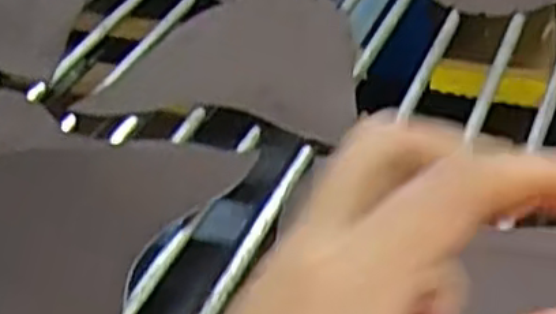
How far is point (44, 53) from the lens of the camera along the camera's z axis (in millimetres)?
912

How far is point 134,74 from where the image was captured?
86.8cm

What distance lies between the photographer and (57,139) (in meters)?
0.78

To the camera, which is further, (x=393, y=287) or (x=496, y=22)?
(x=496, y=22)

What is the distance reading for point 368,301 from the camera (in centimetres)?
19.5

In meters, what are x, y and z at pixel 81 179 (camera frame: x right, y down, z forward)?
(-0.162, 0.018, 0.733)

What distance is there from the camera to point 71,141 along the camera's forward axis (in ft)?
2.55

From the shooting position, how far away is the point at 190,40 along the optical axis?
0.90 metres

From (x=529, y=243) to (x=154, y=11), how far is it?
0.51 m

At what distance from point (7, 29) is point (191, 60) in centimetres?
21.7

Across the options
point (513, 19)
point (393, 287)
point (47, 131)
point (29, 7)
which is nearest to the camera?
point (393, 287)

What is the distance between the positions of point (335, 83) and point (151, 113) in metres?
0.17

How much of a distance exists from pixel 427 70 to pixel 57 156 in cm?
34.3

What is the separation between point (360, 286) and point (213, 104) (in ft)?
2.06

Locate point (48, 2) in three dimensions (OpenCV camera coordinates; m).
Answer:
(-0.250, -0.168, 0.975)

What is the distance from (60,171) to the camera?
74.0 cm

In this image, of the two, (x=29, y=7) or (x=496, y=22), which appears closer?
(x=496, y=22)

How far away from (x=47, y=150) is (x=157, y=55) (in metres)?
0.18

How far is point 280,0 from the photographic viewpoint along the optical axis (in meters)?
0.93

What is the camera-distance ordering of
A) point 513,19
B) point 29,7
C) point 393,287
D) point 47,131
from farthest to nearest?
point 29,7 → point 513,19 → point 47,131 → point 393,287

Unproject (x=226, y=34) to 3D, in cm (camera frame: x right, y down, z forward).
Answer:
(-5.1, -12.2, 89.4)

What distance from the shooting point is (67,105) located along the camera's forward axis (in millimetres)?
822

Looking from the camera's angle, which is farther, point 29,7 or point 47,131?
point 29,7
